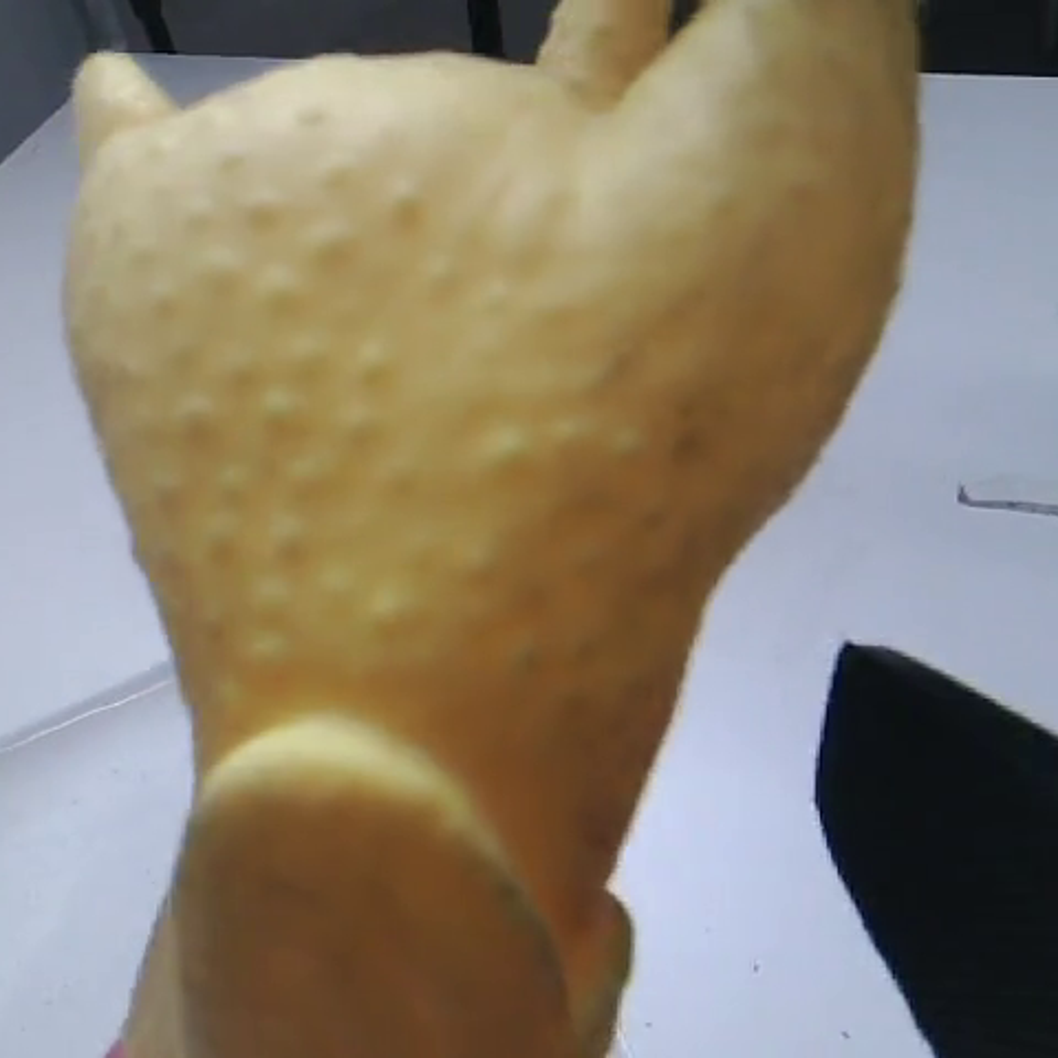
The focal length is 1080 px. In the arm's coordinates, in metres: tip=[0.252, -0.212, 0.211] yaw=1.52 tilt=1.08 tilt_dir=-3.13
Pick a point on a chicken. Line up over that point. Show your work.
Chicken: pixel (461, 466)
Going straight down, the gripper lands at: (407, 769)
Error right in the picture ≈ 0.009 m
Error up in the picture ≈ -0.004 m
Picture right, in the arm's axes = (cos(yaw), sin(yaw)) = (cos(1.52), sin(1.52)) = (0.051, 0.999)
Picture up, in the arm's axes = (-sin(yaw), cos(yaw)) = (-0.999, 0.051)
Move = error right × picture right + error up × picture up = 0.009 × (0.051, 0.999) + (-0.004) × (-0.999, 0.051) = (0.004, 0.009) m
Goal = tip + move = (0.252, -0.212) + (0.004, 0.009) = (0.256, -0.203) m
Distance to move = √(0.004² + 0.009²) = 0.010 m
Already lined up (within 0.02 m)? 0.010 < 0.02, so yes
